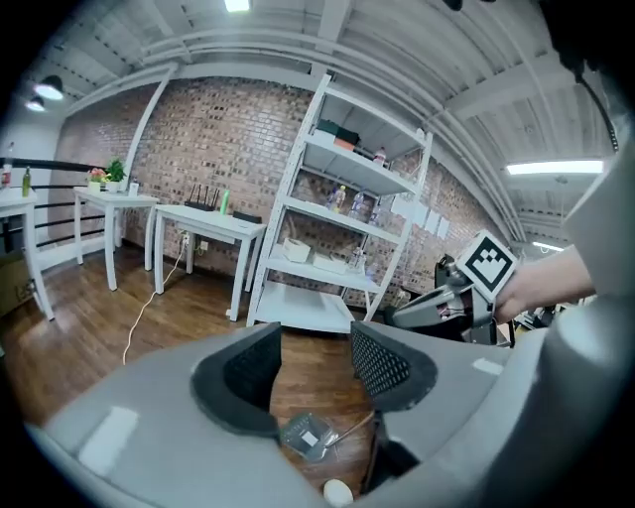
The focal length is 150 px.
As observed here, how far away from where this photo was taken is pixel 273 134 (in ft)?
4.17

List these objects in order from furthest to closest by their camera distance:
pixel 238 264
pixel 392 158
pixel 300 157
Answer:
1. pixel 392 158
2. pixel 300 157
3. pixel 238 264

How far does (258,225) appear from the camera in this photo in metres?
1.26

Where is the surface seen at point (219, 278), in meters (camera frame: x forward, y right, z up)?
(1.514, -1.119, -0.310)

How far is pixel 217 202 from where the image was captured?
4.387ft

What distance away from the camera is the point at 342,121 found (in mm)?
1045

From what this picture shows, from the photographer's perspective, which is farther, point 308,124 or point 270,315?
point 270,315

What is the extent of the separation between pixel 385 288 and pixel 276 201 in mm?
1051

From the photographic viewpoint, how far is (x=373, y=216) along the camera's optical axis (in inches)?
48.54

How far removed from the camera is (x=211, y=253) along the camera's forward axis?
1.44m

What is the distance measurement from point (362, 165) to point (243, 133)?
1.28 metres

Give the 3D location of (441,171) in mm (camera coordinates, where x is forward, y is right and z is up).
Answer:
(1667, 1793, 1171)

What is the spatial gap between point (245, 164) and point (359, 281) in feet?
5.09

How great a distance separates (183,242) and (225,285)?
2.241 ft

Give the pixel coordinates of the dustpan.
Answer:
[306,436]

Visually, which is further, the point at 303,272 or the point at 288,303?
the point at 288,303

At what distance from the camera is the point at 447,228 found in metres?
1.90

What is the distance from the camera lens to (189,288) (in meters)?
1.17
